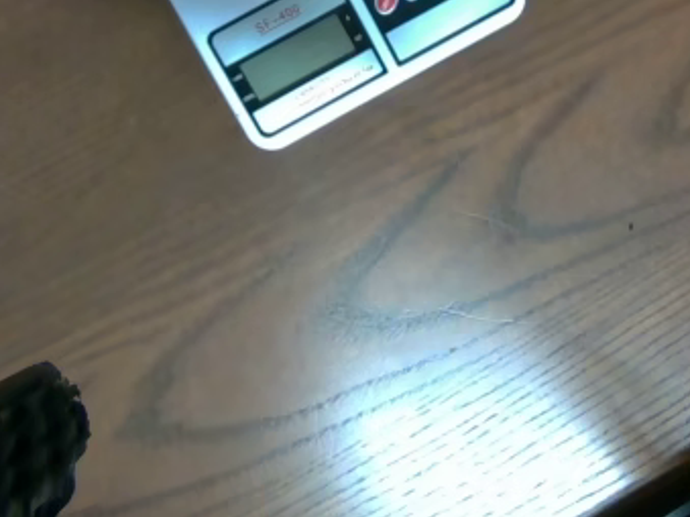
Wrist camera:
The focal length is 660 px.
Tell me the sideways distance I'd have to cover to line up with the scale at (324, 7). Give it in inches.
1.3 left
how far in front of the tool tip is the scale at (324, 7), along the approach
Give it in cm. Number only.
24.3
